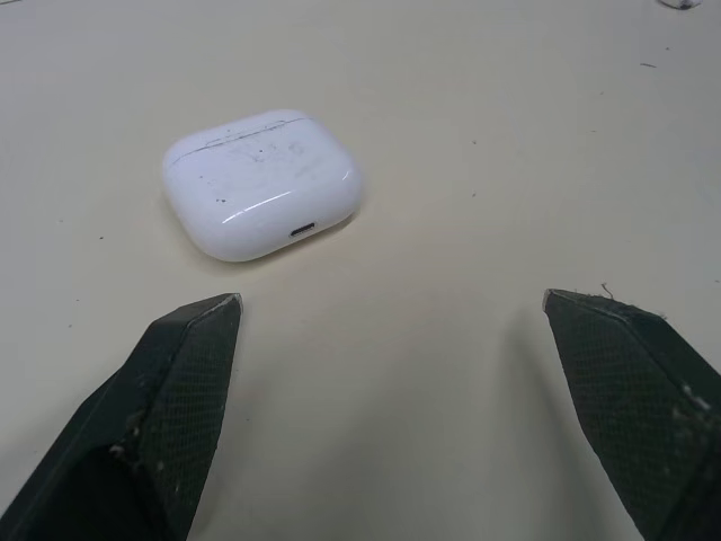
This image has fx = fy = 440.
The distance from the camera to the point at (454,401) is 10.6 cm.
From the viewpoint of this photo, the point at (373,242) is 13.3 cm away.
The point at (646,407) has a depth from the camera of 6.5 cm.
